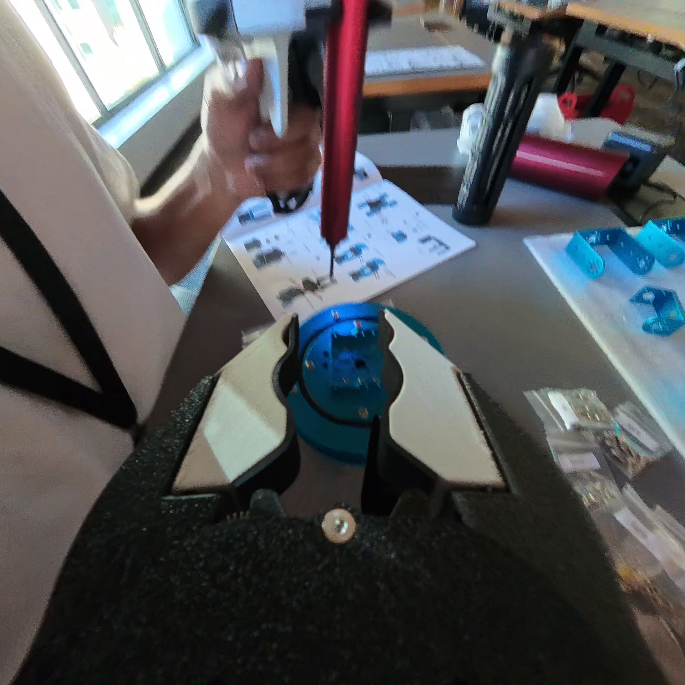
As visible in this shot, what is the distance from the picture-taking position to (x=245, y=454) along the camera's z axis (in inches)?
2.69

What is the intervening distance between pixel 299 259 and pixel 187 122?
3.383 meters

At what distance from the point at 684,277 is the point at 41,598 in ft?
2.109

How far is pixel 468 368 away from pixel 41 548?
1.123ft

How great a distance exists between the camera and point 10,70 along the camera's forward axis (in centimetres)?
17.9

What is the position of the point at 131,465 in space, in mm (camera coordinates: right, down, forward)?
(-48, 28, 66)

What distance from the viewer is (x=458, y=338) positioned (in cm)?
30.2

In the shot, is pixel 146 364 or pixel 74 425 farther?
pixel 146 364

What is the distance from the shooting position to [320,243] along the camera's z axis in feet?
1.340

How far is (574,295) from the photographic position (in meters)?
0.323

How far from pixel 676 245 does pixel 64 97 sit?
1.995 feet

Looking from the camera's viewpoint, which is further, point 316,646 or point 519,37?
point 519,37

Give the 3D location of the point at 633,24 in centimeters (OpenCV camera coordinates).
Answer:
(118.0, -129.0, 116.4)

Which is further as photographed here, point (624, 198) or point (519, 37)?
point (624, 198)

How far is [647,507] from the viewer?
0.204 m

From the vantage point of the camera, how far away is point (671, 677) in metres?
0.157

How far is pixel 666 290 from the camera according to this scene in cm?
28.9

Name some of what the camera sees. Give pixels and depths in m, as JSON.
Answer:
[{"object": "open instruction sheet", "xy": [407, 229], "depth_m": 0.418}, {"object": "small blue bracket", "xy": [346, 363], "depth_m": 0.194}, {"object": "grey table", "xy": [500, 333], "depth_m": 0.302}, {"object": "black cylinder", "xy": [485, 148], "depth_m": 0.346}, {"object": "screwdriver", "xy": [339, 130], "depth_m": 0.155}]
